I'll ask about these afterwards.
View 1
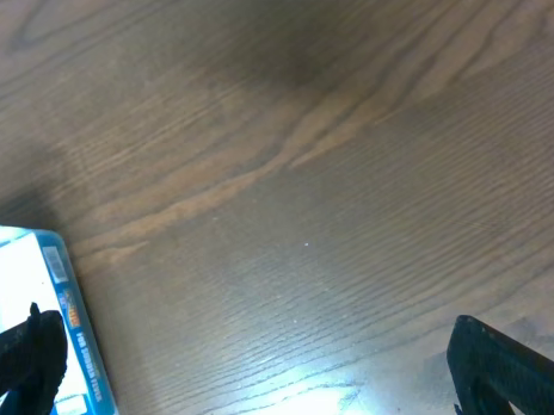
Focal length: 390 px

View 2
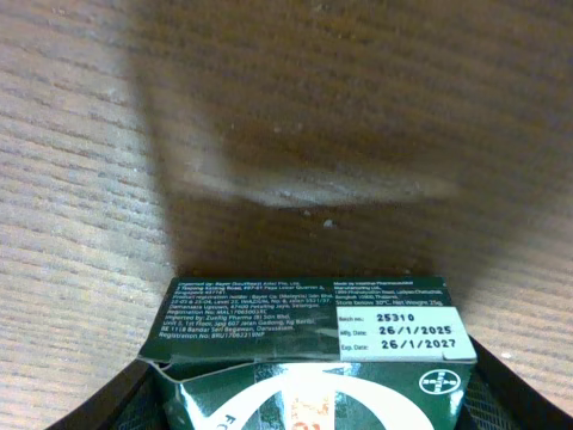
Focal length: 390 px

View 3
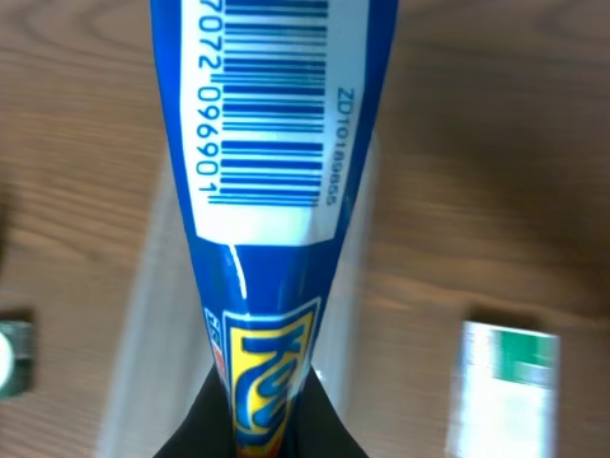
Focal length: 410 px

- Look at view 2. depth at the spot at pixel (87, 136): 8 centimetres
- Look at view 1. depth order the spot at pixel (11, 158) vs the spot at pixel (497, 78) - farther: the spot at pixel (11, 158)
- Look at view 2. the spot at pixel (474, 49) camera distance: 7 centimetres
